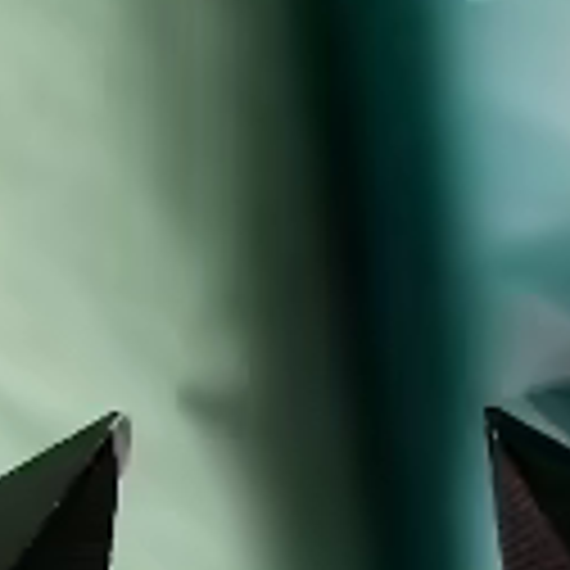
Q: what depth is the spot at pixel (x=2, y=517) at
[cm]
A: That's 12.5 cm.
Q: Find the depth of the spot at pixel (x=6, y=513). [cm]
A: About 12.7 cm.
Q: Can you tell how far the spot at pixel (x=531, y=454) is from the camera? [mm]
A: It's 145 mm away.
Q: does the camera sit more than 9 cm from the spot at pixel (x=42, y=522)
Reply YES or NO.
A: YES
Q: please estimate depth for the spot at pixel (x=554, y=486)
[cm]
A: The depth is 13.5 cm.
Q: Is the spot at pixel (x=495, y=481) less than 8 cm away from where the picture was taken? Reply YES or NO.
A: NO
